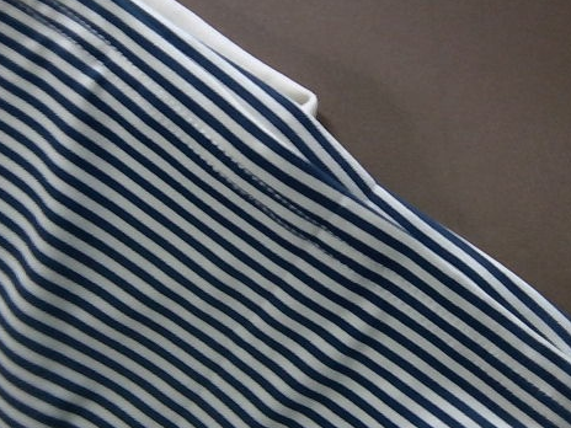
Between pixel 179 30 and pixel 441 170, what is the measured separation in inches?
3.77

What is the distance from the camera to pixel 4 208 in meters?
0.194

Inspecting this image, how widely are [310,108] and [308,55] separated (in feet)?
0.060

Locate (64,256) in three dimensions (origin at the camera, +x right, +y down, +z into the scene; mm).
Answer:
(-72, 14, 188)

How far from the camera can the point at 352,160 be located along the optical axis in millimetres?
184

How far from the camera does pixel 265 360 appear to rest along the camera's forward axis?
0.613 ft

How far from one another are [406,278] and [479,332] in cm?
2.9

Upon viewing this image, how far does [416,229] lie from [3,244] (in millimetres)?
137

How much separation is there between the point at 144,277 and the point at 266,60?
82 mm

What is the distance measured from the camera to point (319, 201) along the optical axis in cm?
18.2

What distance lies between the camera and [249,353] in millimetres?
188

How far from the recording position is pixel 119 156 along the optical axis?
189 millimetres

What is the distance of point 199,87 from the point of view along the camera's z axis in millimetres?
184

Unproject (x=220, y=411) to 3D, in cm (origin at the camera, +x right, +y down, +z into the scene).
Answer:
(-2.1, 6.5, 18.7)

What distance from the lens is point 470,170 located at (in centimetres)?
18.5

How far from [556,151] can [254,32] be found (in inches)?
4.18

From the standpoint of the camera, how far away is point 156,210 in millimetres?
189

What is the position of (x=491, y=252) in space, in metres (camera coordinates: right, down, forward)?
(0.067, 0.013, 0.184)
